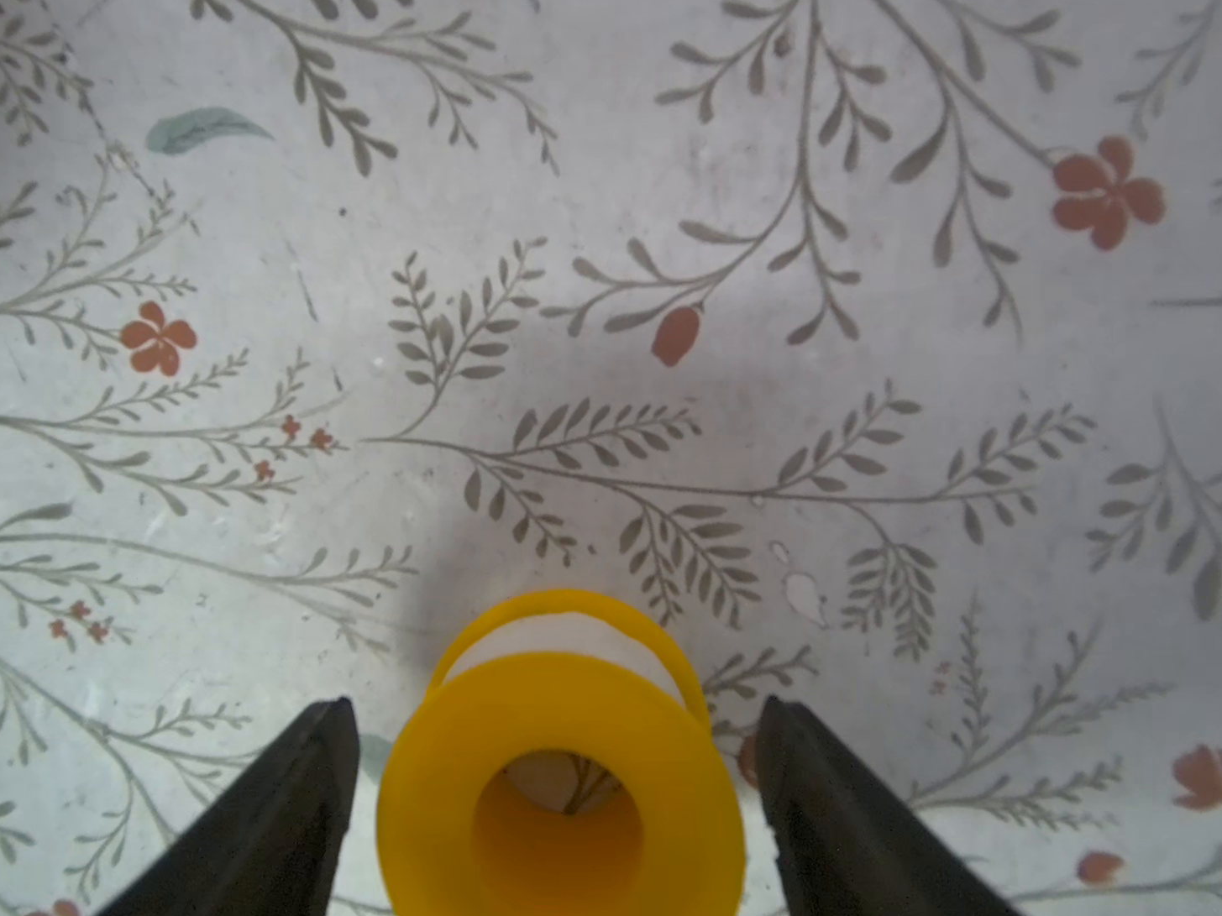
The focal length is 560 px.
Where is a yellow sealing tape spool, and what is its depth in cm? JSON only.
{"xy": [490, 863], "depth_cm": 8.8}
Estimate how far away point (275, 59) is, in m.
0.108
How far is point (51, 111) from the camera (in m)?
0.111
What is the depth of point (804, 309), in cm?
10.6
